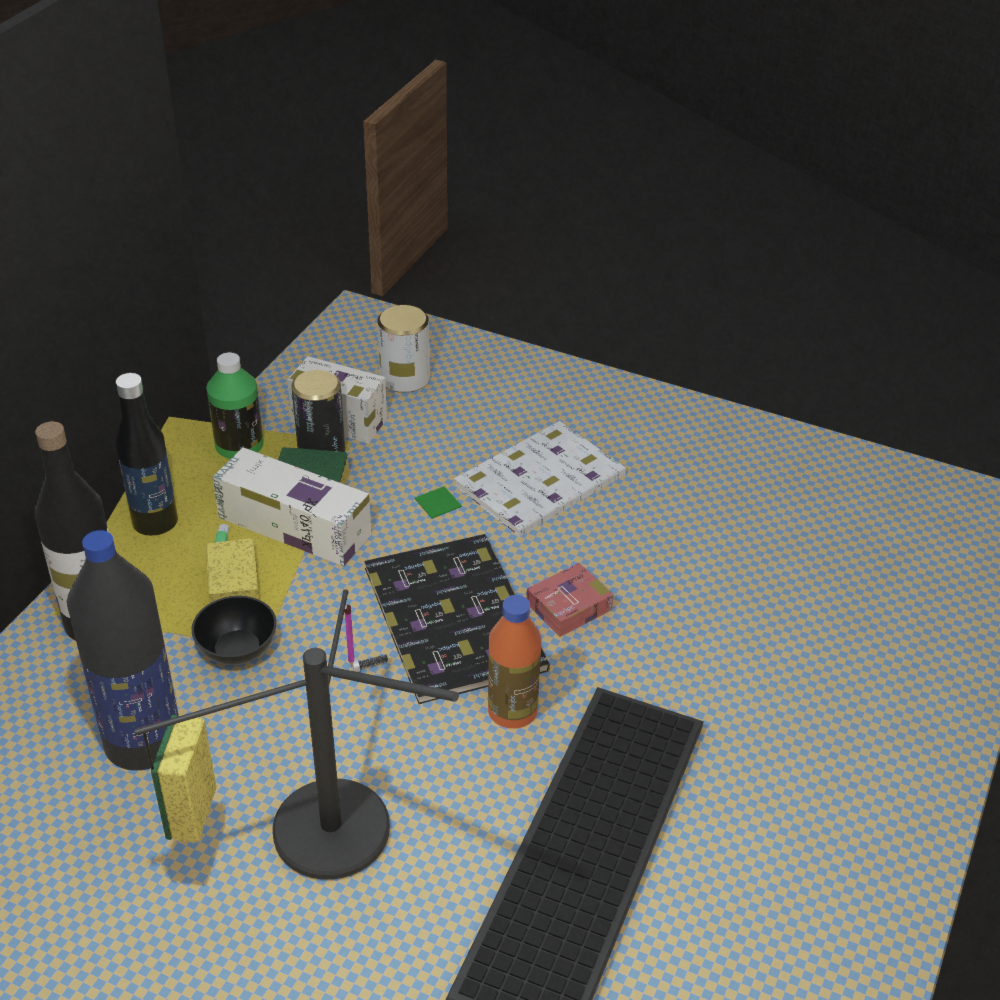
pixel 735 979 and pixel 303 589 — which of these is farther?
pixel 303 589

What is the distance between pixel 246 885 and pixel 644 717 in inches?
19.03

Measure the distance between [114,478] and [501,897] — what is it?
1.237m

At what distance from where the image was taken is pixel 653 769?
64.00 inches

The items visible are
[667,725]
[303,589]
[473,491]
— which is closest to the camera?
[667,725]

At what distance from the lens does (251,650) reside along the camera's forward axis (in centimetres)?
176.3

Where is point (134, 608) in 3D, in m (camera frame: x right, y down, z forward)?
(-0.371, 0.110, 1.487)

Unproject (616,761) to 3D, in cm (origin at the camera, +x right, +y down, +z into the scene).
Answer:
(13.0, 29.2, 163.3)

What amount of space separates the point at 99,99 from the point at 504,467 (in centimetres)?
80.4

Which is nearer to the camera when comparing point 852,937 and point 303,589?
point 852,937

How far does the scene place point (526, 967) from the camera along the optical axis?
1441 mm

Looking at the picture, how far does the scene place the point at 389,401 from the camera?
214.0 centimetres

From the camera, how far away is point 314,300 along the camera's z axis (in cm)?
363.2

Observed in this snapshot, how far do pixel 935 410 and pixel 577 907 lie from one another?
7.067 feet

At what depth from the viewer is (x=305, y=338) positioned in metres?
2.254

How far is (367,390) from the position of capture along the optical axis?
203.2 centimetres

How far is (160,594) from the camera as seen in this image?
183.6 centimetres
